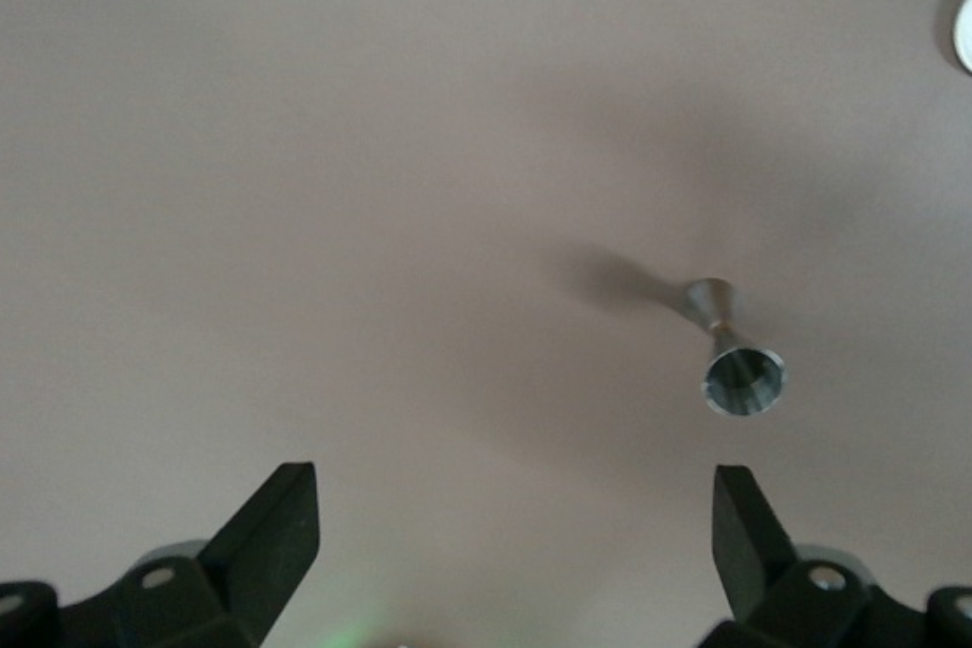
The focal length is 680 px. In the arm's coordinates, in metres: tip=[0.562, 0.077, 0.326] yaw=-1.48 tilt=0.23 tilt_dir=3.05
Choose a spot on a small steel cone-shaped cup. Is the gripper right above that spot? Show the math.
Small steel cone-shaped cup: at (745, 381)
Spot straight below the gripper: (561, 195)
Gap right in the image ≈ 0.112 m
Gap up in the image ≈ -0.093 m
Image right, in the arm's axes = (cos(yaw), sin(yaw)) = (cos(-1.48), sin(-1.48)) = (0.091, -0.996)
Image up, in the arm's axes = (-sin(yaw), cos(yaw)) = (0.996, 0.091)
Move = gap right × image right + gap up × image up = 0.112 × (0.091, -0.996) + (-0.093) × (0.996, 0.091) = (-0.082, -0.120) m
Goal = tip + move = (0.562, 0.077) + (-0.082, -0.120) = (0.480, -0.043) m
Length of the move = √((-0.082)² + (-0.120)²) = 0.145 m
Lined up (within 0.02 m)? 0.145 ≥ 0.02, so no
